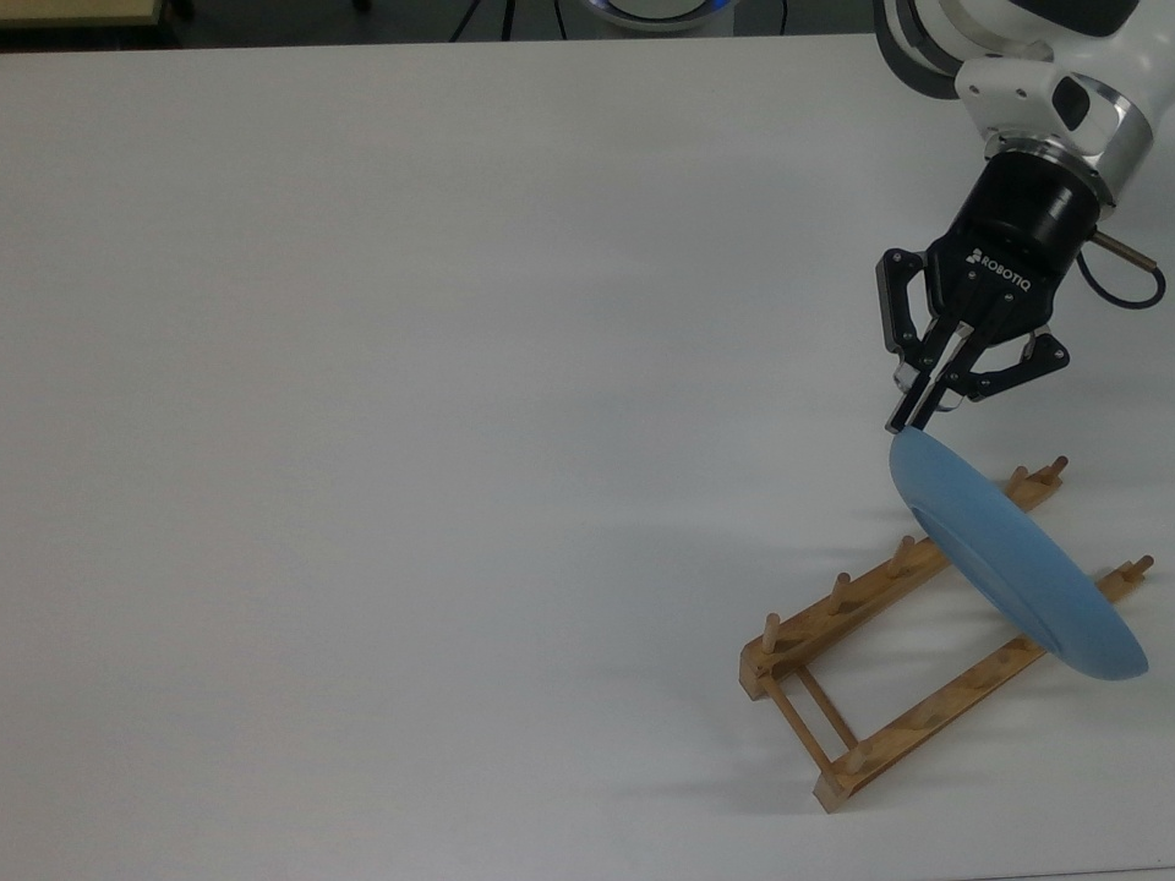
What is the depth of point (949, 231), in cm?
65.7
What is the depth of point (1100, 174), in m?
0.639
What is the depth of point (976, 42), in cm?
67.7
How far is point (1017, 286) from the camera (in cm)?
65.3
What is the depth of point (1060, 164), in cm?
64.3
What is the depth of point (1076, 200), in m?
0.639
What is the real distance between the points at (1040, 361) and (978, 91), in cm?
16.1
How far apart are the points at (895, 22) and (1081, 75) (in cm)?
14.7
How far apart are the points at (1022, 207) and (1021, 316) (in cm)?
6.4
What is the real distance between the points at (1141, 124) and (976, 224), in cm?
11.5
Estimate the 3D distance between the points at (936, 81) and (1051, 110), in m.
0.150
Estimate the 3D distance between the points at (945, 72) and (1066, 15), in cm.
10.9
